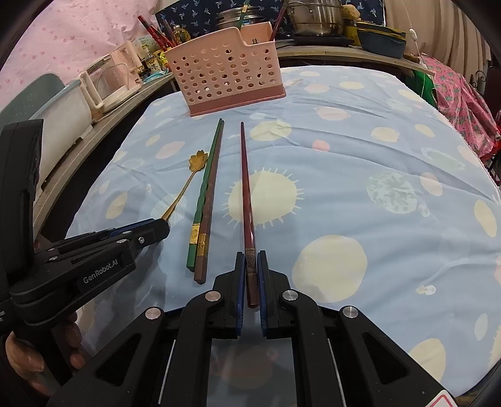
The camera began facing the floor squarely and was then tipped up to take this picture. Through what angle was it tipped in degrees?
41
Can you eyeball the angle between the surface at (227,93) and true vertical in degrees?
2
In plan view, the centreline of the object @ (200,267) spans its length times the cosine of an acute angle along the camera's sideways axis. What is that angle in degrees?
86
